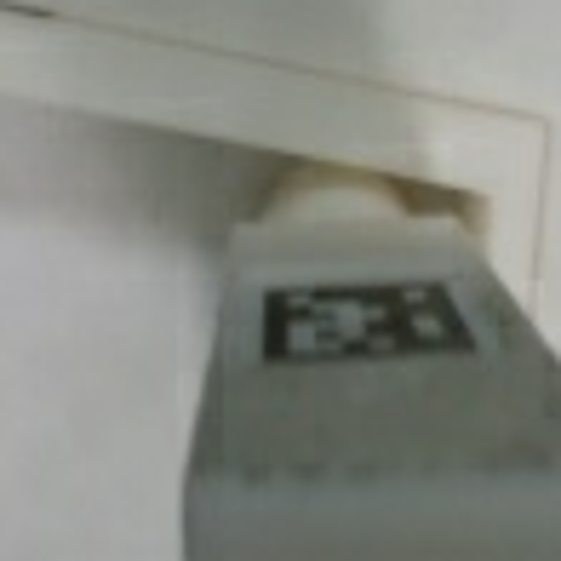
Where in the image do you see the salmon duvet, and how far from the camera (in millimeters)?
There isn't a salmon duvet in this view.
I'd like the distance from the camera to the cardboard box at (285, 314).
I don't see a cardboard box.
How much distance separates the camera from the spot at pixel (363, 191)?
The spot at pixel (363, 191) sits about 130 millimetres away.
